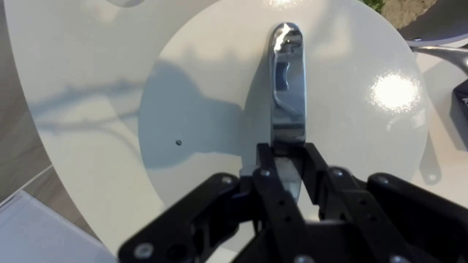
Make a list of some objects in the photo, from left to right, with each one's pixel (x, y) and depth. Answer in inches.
1. white panel: [30, 232], 44.4 in
2. white round plate: [204, 111], 7.4 in

